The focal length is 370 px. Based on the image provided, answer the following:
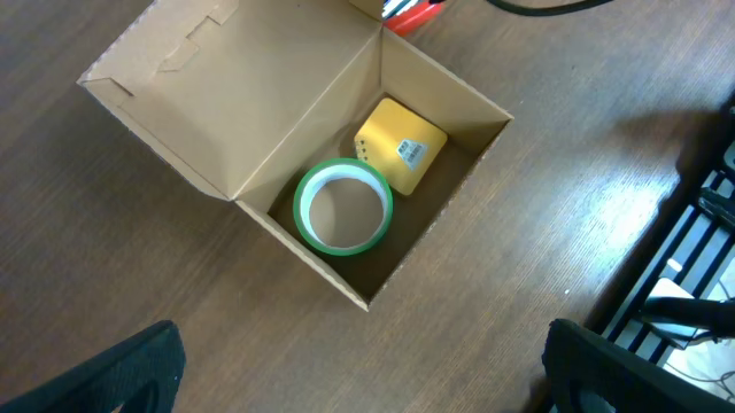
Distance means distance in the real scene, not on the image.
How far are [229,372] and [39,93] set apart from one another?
1.222 ft

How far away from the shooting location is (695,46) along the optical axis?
41.4 cm

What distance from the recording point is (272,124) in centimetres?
29.6

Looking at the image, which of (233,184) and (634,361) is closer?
(634,361)

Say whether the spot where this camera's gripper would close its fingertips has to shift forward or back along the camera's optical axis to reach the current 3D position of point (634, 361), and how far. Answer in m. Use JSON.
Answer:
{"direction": "back", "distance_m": 0.026}

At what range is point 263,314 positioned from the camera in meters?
0.37

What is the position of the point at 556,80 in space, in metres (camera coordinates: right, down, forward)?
(0.207, -0.140, 0.408)

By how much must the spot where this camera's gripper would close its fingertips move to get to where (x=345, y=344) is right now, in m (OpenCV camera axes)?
(-0.022, 0.100, 0.268)

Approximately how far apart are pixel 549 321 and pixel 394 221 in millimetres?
181

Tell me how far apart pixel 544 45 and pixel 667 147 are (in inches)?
6.74

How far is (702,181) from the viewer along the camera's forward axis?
0.37 metres

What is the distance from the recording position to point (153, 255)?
0.38 meters

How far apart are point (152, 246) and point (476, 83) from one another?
15.14 inches

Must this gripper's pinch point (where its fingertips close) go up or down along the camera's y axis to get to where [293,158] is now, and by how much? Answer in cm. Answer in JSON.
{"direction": "up", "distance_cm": 7.8}

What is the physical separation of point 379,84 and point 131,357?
1.214ft

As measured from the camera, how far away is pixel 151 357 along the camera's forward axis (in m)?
0.08

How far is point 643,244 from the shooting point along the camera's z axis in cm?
37.7

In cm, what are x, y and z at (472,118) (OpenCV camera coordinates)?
(9.3, -7.9, 33.2)

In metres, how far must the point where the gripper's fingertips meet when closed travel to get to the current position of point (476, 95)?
0.25

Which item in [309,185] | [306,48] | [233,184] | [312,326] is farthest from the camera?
[312,326]

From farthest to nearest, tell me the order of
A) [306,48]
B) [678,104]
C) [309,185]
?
[678,104]
[309,185]
[306,48]

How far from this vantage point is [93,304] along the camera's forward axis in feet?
1.22

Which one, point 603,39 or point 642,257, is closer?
point 642,257

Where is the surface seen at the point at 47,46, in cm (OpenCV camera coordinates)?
(-36.6, -18.4, 42.1)

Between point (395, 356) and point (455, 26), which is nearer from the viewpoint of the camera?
point (395, 356)

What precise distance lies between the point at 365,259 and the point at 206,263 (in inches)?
6.39

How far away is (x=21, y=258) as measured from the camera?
0.38 m
